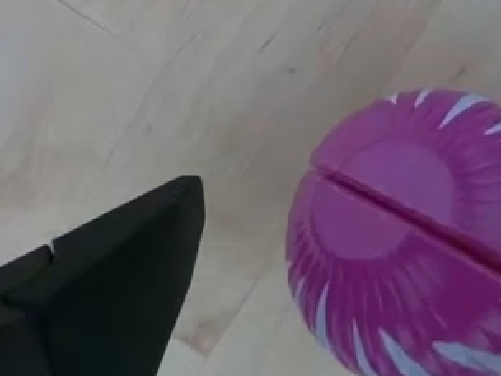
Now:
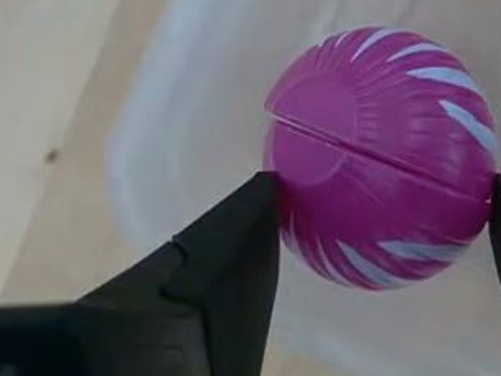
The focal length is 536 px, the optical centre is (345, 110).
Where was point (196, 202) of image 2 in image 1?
out of view
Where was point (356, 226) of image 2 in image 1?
moved
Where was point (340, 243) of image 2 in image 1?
moved
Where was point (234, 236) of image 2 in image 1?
on the gripper
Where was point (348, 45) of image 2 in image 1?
moved
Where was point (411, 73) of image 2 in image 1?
moved
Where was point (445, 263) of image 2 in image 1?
moved
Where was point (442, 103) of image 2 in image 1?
moved
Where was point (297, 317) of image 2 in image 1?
out of view
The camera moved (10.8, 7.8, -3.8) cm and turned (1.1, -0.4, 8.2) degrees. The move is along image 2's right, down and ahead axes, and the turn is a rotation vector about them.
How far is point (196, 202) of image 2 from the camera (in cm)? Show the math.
Match in image 1: out of view, so can't triangulate
Depth ≈ 16.5 cm
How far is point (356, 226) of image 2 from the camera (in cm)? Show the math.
Match in image 1: it moved, so can't triangulate
Depth ≈ 9.6 cm
